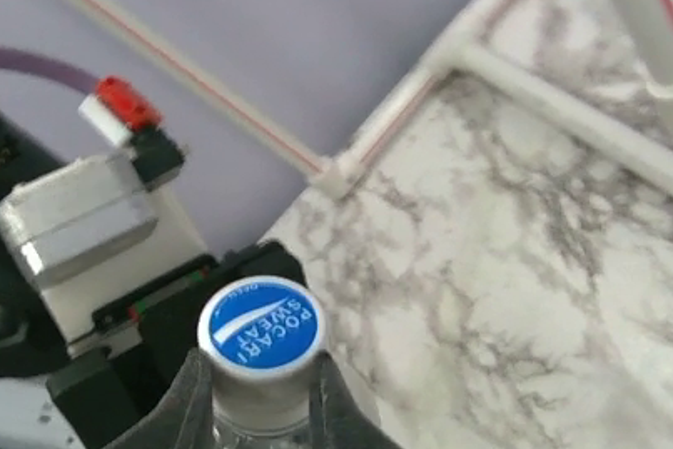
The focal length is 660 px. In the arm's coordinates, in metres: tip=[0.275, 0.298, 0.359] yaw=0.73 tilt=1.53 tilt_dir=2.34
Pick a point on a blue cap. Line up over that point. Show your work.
Blue cap: at (261, 329)
Where the gripper would land: (271, 372)
Error right in the image ≈ 0.005 m
Error up in the image ≈ 0.007 m
Image right, in the arm's axes = (cos(yaw), sin(yaw)) = (cos(0.73), sin(0.73)) = (0.745, 0.667)
Image up, in the arm's axes = (-sin(yaw), cos(yaw)) = (-0.667, 0.745)
Move = error right · image right + error up · image up = 0.005 · (0.745, 0.667) + 0.007 · (-0.667, 0.745) = (-0.001, 0.009) m
New position = tip + move = (0.275, 0.298) + (-0.001, 0.009) = (0.274, 0.307) m
Length of the move = √((-0.001)² + 0.009²) = 0.009 m
Lined up before moving (within 0.02 m)? 0.009 < 0.02, so yes
